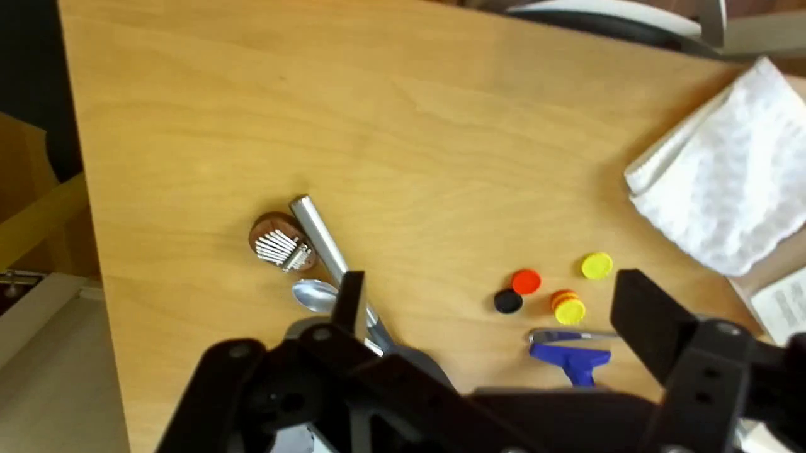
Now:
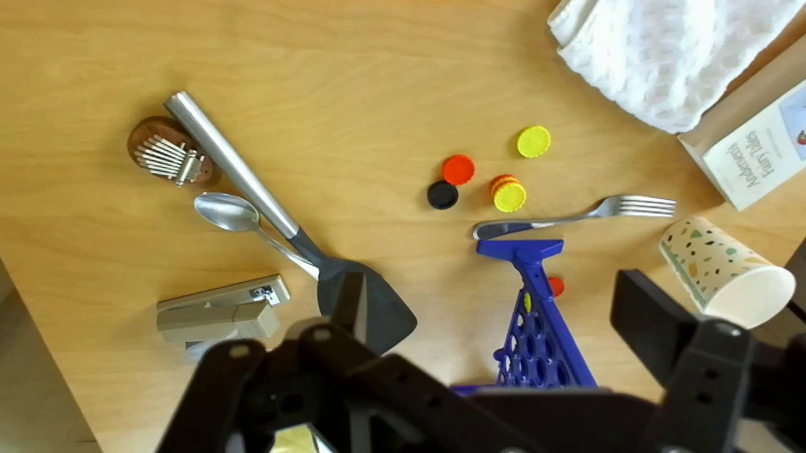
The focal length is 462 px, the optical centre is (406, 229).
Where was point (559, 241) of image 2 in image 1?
[607, 353]
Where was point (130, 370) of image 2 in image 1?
hidden
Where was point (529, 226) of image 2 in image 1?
[579, 336]
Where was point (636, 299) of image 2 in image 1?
on the gripper
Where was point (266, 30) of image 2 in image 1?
[386, 155]
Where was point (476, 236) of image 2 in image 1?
[531, 340]
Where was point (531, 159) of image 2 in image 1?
[593, 280]
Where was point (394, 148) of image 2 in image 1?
[473, 258]
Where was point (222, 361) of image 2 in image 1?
on the gripper
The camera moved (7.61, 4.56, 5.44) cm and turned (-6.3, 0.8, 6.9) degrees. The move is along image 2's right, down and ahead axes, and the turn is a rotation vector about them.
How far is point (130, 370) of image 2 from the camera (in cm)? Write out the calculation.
Same point in image 1: hidden, so can't triangulate
Depth: about 56.3 cm
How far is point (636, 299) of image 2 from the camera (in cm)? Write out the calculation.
Same point in image 1: it moves with the camera, so can't triangulate
Depth: about 14.3 cm
